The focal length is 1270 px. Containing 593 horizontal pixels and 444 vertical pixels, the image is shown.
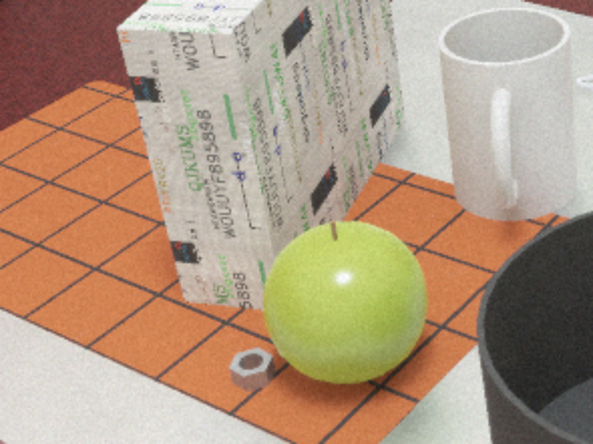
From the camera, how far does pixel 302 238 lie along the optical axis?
622 millimetres

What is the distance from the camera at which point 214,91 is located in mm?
626

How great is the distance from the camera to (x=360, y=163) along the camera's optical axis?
2.554ft

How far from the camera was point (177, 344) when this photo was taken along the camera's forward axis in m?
0.686

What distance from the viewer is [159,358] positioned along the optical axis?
67.9 centimetres

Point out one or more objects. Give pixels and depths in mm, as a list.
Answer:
- box (266, 85): 646 mm
- nut (252, 368): 657 mm

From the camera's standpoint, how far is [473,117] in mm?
703

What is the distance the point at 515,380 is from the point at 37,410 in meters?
0.246

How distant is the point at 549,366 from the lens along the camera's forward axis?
23.00 inches

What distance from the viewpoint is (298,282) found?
60.0 cm

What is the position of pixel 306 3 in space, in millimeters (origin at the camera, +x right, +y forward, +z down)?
(5, 682, -118)

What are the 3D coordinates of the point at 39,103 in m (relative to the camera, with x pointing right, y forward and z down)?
(-0.502, 2.580, -0.235)
